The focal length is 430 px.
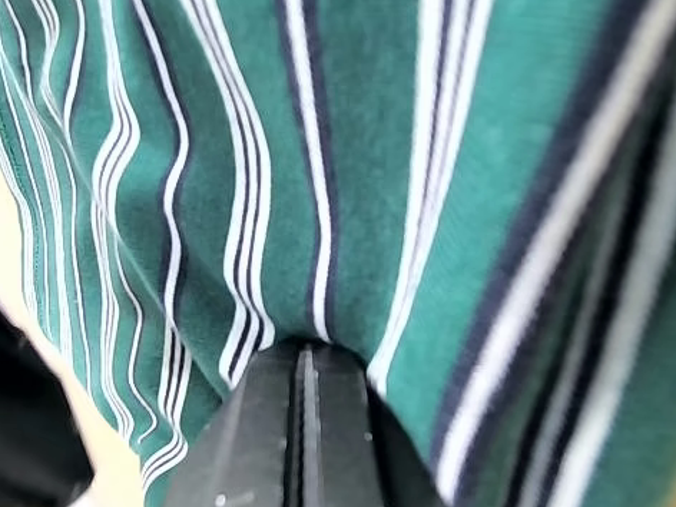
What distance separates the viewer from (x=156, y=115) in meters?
0.096

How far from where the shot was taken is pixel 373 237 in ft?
0.240

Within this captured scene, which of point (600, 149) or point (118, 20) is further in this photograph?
point (118, 20)

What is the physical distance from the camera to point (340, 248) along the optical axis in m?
0.077

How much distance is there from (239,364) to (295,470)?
0.142 ft

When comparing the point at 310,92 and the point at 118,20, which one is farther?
the point at 118,20

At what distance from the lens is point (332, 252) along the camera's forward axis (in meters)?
0.078

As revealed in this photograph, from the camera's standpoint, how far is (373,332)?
0.254 feet

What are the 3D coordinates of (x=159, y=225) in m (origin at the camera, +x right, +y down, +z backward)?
(-0.042, -0.007, -0.099)

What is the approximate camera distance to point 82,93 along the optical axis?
0.385 ft

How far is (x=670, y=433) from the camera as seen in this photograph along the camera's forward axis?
2.20 inches

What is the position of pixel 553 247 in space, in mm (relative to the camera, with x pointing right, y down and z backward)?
(26, -1, -56)

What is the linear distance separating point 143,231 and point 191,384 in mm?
43

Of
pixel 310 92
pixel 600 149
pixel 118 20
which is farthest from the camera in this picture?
pixel 118 20

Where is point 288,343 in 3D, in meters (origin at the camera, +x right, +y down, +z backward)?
(-0.010, 0.018, -0.085)

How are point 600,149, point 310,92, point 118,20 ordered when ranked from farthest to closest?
1. point 118,20
2. point 310,92
3. point 600,149

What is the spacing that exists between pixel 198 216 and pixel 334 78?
0.136ft

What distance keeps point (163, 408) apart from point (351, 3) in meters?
0.114

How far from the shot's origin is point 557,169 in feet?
0.175

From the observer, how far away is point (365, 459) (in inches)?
2.30

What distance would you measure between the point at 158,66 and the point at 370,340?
71mm
